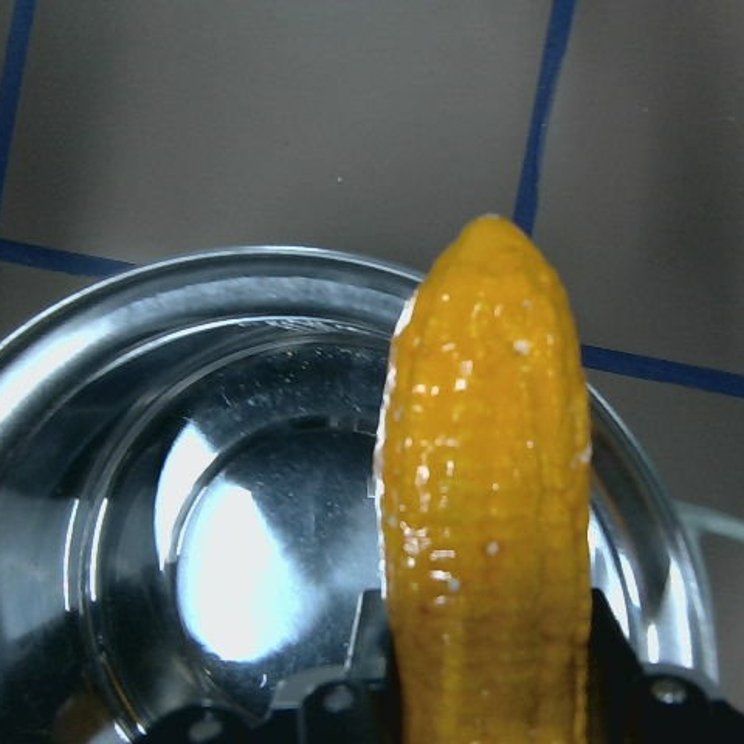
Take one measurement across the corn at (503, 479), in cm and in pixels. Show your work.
Actual span ≈ 4.1 cm
Edges: (377, 479), (588, 479)
Span in pixels = 588 - 377 = 211 px
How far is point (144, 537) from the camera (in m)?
0.281
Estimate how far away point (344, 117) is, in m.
0.322
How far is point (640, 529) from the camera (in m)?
0.200
